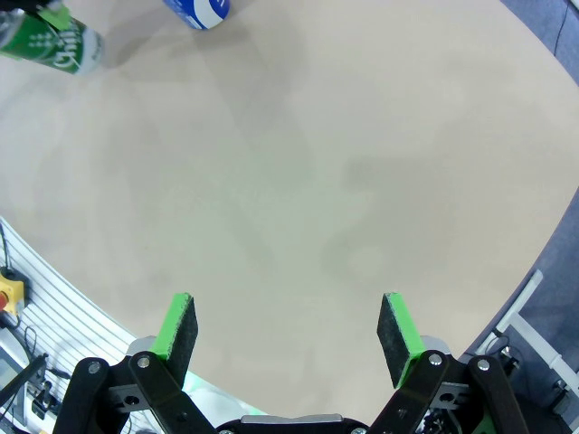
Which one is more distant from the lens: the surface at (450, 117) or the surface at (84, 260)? the surface at (84, 260)
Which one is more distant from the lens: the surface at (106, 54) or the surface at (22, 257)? the surface at (22, 257)
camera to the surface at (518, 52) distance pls approx. 10.7 inches
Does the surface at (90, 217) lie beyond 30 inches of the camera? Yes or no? no
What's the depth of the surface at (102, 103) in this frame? approx. 12.3 inches
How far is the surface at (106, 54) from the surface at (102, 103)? approx. 2.3 inches
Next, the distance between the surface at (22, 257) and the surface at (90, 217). approx. 14.7 inches
